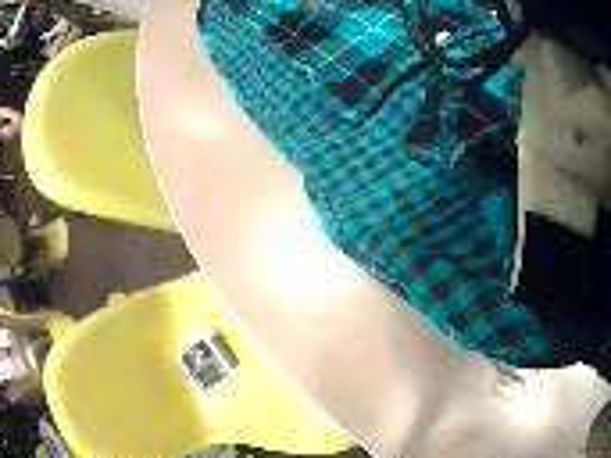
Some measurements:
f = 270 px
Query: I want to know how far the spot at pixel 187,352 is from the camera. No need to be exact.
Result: Roughly 62 cm.
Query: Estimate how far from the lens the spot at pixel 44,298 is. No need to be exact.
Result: Roughly 220 cm.
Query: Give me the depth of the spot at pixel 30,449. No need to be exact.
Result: Roughly 134 cm.
